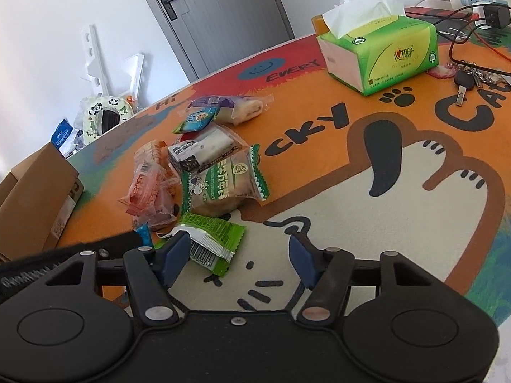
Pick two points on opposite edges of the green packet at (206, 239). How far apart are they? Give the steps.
Real size ≈ 4.6 cm
Endpoints: (176, 225), (234, 252)
Size in the image = sqrt((234 - 176)^2 + (252 - 225)^2) = 64 px
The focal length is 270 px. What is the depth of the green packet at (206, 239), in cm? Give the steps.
Depth = focal length * real size / size in the image = 270 * 4.6 / 64 = 19.4 cm
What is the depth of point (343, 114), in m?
0.262
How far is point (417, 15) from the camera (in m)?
0.437
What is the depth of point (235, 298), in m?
0.160
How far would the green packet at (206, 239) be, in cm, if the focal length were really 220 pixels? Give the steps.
Depth = focal length * real size / size in the image = 220 * 4.6 / 64 = 15.8 cm
